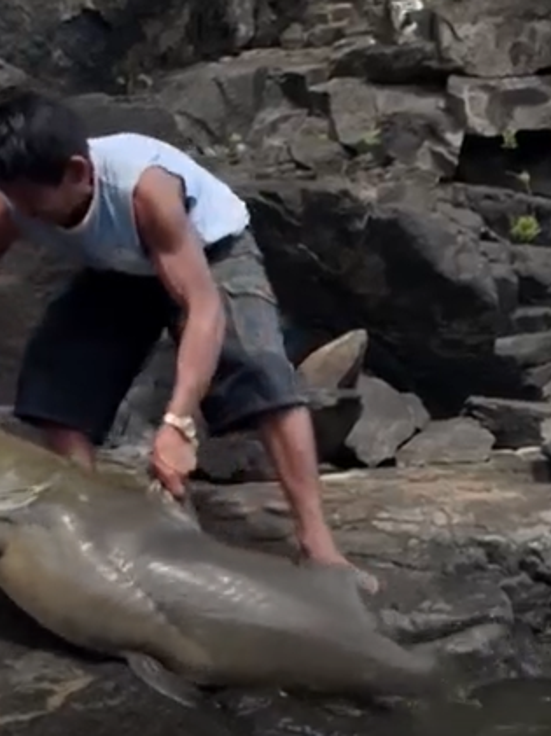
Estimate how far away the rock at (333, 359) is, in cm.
638.3
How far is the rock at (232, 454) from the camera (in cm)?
566.4
